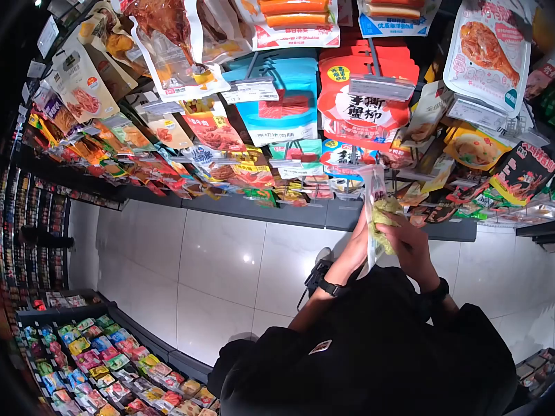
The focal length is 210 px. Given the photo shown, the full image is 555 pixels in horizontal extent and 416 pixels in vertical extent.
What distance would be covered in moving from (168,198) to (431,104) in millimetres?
1993

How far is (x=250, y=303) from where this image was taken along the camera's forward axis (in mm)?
1605

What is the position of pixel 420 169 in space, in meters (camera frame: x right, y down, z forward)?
(0.533, -0.141, 0.657)

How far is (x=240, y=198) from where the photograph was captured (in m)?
1.51

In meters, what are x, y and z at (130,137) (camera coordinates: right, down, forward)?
(-0.510, -0.236, 0.579)

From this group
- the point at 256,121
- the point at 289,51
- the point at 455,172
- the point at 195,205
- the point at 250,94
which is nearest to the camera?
the point at 250,94

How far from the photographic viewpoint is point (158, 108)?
0.33 m

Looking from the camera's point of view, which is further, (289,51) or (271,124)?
(271,124)

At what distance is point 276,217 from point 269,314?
789 millimetres

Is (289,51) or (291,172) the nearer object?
(289,51)

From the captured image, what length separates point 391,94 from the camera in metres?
0.22

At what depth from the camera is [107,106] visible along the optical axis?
1.088 feet

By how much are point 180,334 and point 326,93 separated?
2268 millimetres

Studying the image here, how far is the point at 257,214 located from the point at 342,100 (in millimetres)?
1201

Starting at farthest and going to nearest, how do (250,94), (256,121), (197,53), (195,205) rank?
(195,205), (256,121), (250,94), (197,53)

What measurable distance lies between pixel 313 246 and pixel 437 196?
1.00 m

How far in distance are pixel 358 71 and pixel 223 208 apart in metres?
1.42

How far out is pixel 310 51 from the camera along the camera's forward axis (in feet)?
0.97

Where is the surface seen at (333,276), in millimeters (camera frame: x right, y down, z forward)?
(116, 145, 423)

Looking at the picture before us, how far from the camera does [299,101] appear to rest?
0.39 metres

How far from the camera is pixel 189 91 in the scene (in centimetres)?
26.2

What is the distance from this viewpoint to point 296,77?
0.33 m

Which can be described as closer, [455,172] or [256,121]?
[256,121]
